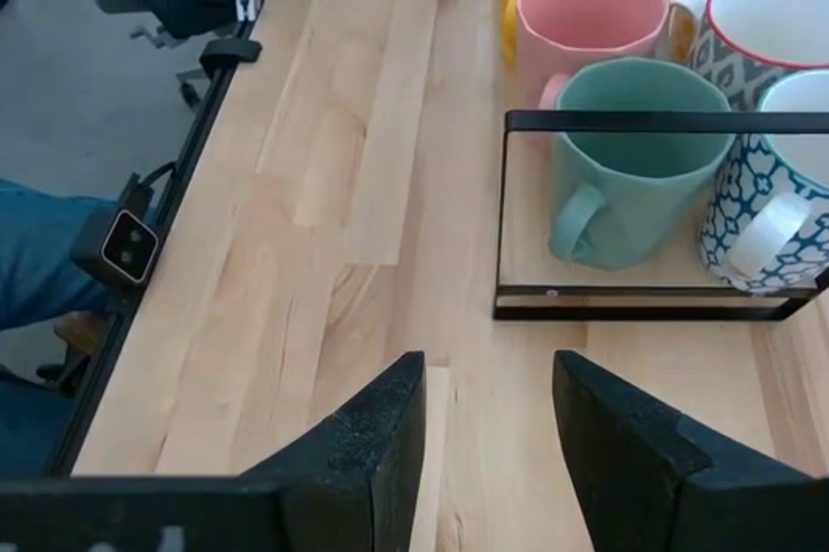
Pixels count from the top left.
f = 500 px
Q1. How wide is the handle located at (778, 223) from the gripper's point of view? Tell me briefly.
A1. Around 1.7 cm across.

